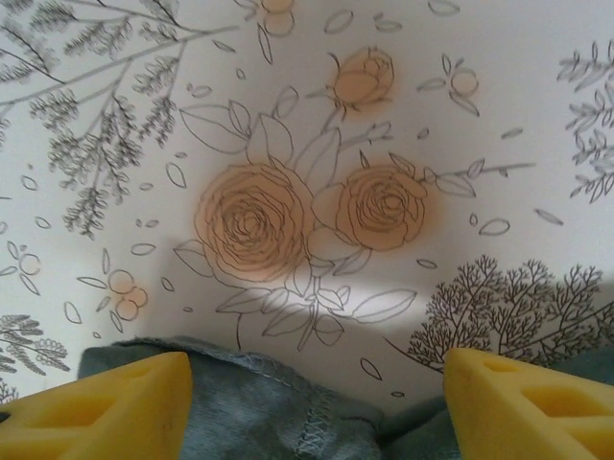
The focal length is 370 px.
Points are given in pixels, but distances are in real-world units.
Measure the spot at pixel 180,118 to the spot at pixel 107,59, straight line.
I'd say 3.4 cm.

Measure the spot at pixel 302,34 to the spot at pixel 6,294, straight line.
I'd say 14.1 cm.

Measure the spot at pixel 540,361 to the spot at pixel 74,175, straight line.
I'd say 16.3 cm.

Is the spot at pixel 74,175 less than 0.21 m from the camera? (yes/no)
yes

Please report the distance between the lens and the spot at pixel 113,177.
Roughly 12.8 cm from the viewpoint.

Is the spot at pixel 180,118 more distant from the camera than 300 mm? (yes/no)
no

